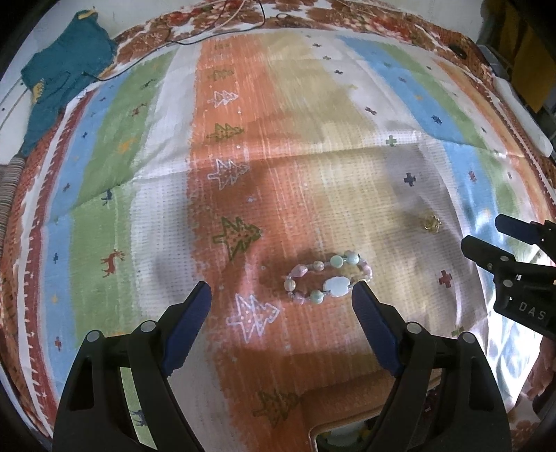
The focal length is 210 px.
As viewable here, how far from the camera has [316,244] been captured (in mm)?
180

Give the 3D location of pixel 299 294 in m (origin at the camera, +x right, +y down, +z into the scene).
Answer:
(0.014, 0.052, 0.164)

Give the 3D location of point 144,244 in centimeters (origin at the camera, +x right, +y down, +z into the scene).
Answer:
(-12.9, 1.5, 17.0)

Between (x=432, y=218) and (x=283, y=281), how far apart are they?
0.171m

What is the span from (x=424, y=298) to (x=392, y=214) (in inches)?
3.51

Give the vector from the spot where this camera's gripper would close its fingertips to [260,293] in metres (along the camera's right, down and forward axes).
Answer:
(-0.017, 0.016, 0.032)

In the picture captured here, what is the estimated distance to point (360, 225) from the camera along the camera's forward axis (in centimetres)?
18.7

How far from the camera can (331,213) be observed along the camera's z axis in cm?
19.0

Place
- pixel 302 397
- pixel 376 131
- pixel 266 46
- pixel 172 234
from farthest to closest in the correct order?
1. pixel 266 46
2. pixel 376 131
3. pixel 172 234
4. pixel 302 397

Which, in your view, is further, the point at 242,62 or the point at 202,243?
the point at 242,62

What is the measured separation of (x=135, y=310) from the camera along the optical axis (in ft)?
0.488

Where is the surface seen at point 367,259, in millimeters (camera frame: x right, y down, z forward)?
(75, 26, 177)

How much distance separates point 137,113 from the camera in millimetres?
236

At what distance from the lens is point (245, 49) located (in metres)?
0.294

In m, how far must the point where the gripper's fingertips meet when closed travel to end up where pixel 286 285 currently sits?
0.036

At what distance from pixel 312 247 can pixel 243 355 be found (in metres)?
0.105

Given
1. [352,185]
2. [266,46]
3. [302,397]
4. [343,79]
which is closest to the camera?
[302,397]

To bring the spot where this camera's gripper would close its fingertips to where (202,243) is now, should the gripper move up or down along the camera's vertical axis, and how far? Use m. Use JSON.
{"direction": "up", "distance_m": 0.022}

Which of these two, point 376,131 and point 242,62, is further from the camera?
point 242,62

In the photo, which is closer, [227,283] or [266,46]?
[227,283]

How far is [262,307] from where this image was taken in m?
0.159

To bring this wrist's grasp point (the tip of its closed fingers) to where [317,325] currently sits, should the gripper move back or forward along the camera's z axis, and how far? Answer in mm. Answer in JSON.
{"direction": "forward", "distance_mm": 27}

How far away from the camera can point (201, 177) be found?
0.647ft

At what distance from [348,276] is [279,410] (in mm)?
128

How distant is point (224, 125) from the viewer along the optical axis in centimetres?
22.4

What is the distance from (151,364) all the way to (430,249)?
233 mm

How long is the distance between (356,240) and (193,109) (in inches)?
10.01
